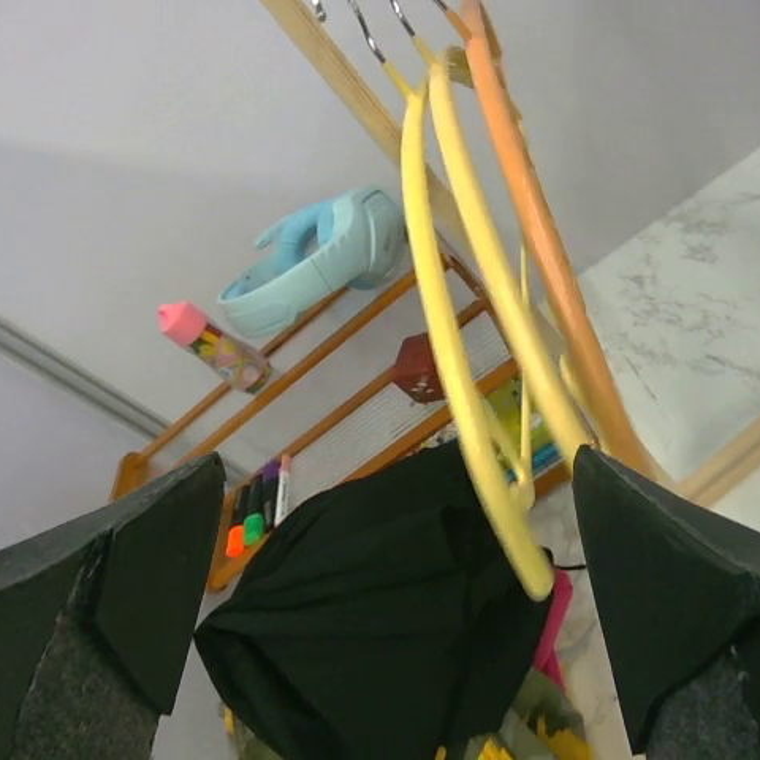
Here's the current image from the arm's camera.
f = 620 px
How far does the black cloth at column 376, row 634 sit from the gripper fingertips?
34.2 cm
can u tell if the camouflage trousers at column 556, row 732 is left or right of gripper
right
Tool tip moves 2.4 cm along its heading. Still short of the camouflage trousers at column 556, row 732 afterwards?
no
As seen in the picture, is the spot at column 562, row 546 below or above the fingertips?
below
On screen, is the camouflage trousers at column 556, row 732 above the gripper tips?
no
